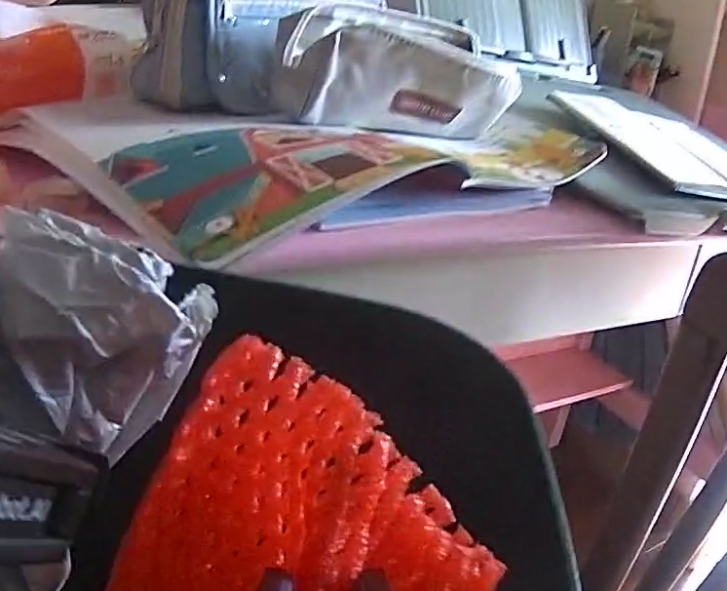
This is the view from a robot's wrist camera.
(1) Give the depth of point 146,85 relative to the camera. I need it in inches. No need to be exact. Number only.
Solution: 19
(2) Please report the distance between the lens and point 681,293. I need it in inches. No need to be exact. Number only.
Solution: 24
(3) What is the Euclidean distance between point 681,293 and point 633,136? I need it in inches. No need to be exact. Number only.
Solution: 6
